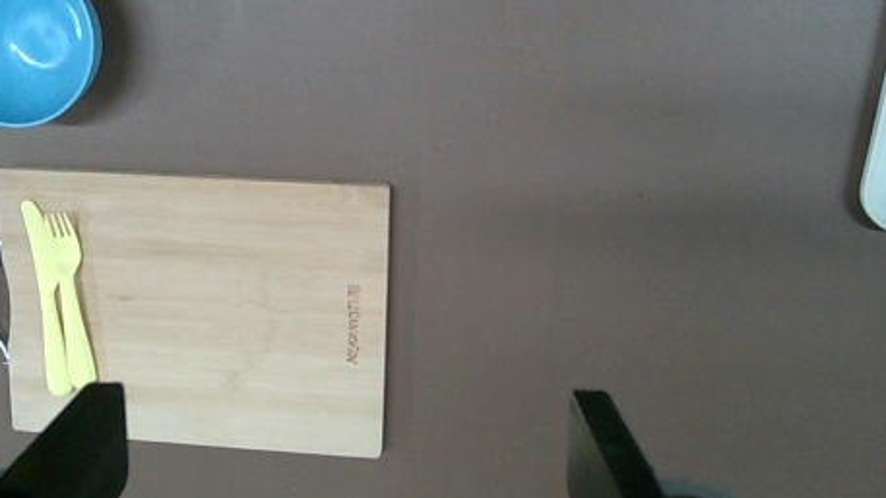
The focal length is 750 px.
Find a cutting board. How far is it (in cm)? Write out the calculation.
Pixel: (231, 293)
Edge pixels: (10, 304), (384, 321)
Span in the image = √((384 - 10)² + (321 - 304)²) = 374 px
Physical span ≈ 32.5 cm
Distance = focal length · physical span / span in the image = 750 · 32.5 / 374 = 65.2 cm
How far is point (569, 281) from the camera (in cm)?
61.9
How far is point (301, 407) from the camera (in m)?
0.64
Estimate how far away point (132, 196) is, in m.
0.62
